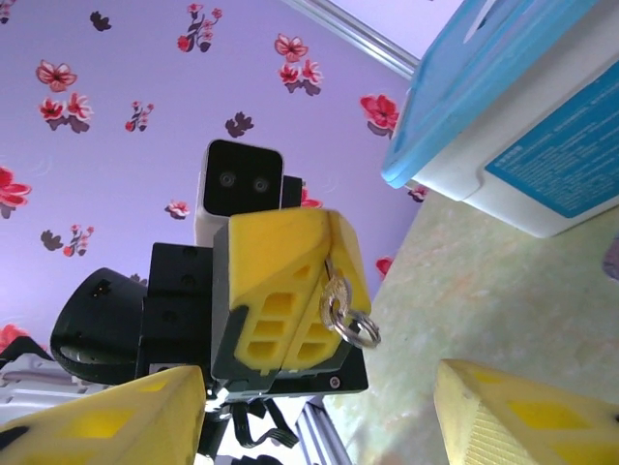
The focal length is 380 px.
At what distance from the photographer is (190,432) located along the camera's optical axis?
8.5 centimetres

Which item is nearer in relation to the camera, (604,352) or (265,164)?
(265,164)

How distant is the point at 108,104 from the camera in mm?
731

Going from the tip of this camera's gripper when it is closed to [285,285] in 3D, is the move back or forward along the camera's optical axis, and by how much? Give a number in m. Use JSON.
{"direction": "forward", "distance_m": 0.020}

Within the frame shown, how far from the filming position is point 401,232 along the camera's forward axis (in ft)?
2.69

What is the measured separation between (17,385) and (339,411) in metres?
0.45

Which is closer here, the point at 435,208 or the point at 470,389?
the point at 470,389

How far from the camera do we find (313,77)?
2.631 ft

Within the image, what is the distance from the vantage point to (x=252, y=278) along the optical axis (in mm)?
112

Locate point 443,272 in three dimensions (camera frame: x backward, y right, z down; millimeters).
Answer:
(-537, 187, 56)

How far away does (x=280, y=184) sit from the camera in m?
0.21

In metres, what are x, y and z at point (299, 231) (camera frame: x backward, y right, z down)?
(-0.114, -0.004, -0.001)

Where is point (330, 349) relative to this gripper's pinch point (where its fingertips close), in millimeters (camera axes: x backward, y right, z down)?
(-46, 5, 6)

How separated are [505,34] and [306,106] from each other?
585 mm

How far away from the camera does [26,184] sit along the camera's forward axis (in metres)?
0.70

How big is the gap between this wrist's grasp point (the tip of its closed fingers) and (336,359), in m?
0.05

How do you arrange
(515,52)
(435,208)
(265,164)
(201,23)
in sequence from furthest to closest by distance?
1. (201,23)
2. (435,208)
3. (515,52)
4. (265,164)

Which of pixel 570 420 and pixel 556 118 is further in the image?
pixel 556 118

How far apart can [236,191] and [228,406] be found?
116 mm

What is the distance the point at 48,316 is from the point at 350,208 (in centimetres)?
62.1

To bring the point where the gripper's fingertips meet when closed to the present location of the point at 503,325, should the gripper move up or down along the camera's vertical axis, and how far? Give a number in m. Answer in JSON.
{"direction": "down", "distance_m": 0.056}

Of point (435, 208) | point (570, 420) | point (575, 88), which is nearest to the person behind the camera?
point (570, 420)

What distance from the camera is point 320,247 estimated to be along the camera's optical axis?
10.9 cm

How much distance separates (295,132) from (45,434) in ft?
2.52

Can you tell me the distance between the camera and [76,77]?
72.3 cm

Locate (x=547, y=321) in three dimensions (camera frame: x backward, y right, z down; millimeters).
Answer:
(-330, 209, 78)

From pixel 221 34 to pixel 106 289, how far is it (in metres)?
0.71
